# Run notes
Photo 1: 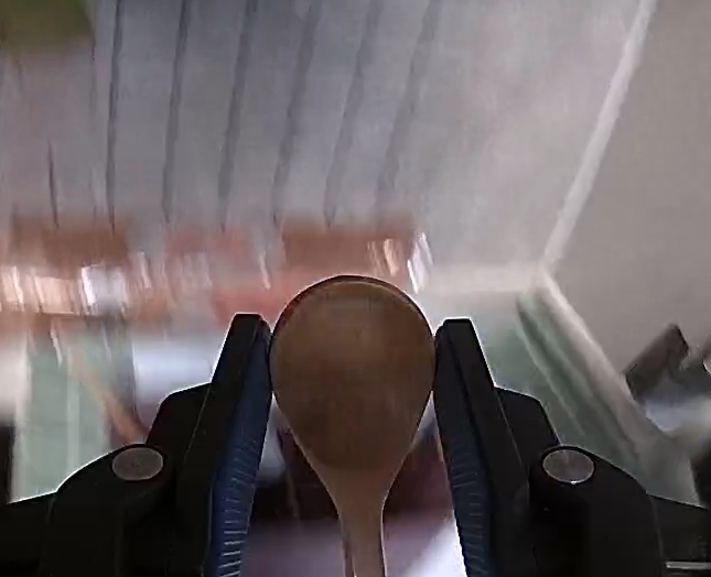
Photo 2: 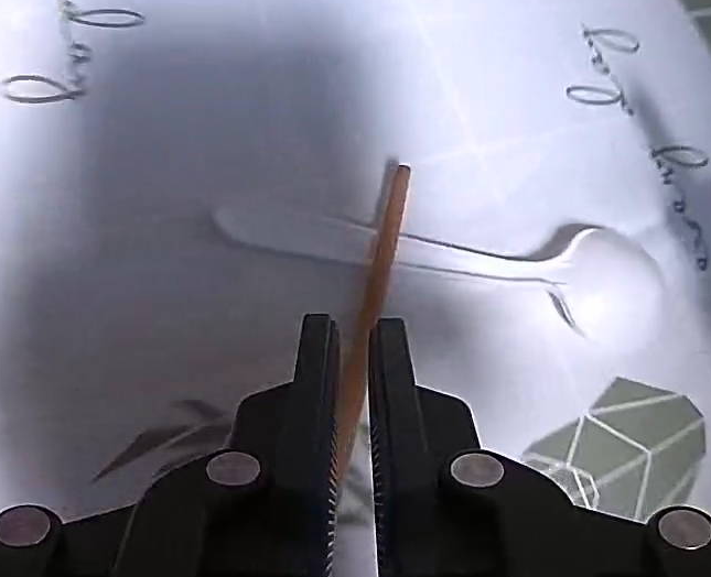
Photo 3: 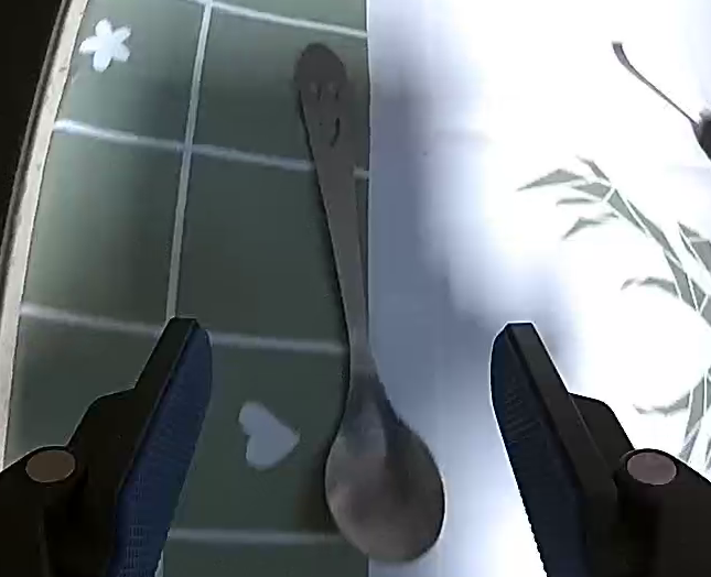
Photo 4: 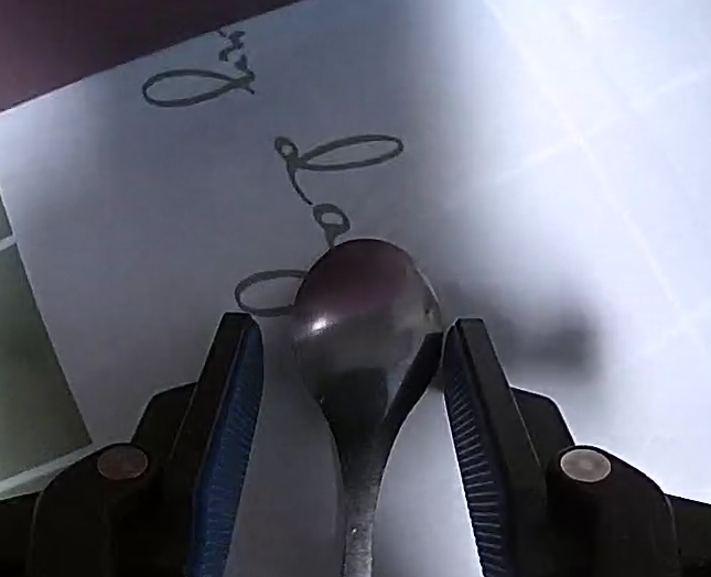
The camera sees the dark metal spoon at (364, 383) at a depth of 0.127 meters.
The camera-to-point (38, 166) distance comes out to 0.137 meters.
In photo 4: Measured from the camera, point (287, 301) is 0.135 meters away.
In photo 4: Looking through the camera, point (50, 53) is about 0.126 meters away.
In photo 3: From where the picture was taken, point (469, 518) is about 0.165 meters away.
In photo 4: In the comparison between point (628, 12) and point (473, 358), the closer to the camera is point (473, 358).
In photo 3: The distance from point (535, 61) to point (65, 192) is 0.152 meters.
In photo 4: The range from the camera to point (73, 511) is 0.073 meters.
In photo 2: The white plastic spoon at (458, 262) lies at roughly 0.186 meters from the camera.
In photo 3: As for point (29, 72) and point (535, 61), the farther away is point (535, 61).
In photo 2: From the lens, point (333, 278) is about 0.176 meters away.
